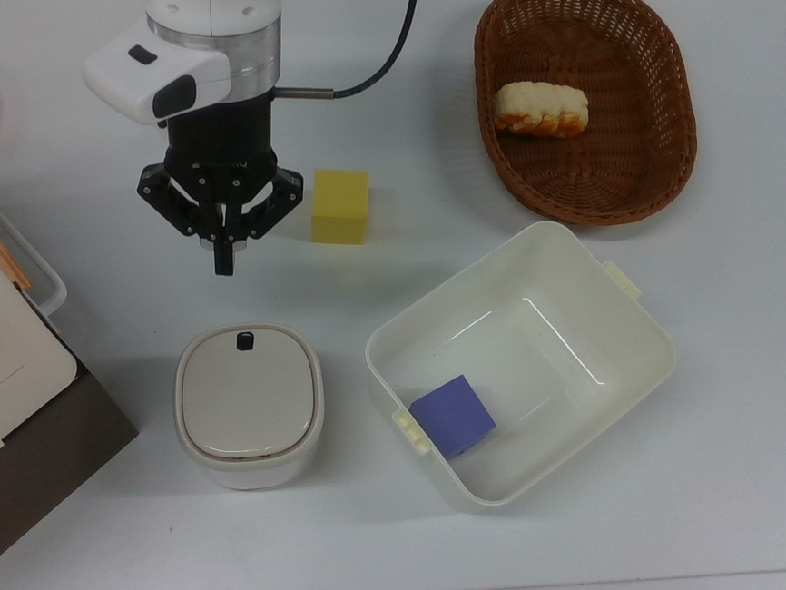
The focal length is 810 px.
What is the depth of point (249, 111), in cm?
54.8
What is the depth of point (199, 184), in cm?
60.1
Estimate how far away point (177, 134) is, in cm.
56.3
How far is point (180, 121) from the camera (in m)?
0.55
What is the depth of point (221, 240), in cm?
65.6
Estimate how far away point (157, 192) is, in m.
0.62
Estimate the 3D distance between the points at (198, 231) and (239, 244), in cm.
3.5
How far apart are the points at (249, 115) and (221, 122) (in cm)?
2.0
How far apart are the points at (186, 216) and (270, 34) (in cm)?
17.8
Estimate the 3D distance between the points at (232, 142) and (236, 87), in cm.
4.6
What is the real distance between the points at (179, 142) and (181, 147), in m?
0.004
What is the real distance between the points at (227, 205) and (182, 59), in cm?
14.4
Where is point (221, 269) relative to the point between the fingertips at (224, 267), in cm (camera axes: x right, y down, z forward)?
-0.1, 0.1, -0.7
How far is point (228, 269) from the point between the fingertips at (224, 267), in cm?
1.4
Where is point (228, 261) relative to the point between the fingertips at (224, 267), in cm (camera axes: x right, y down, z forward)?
0.6, -0.5, -1.9
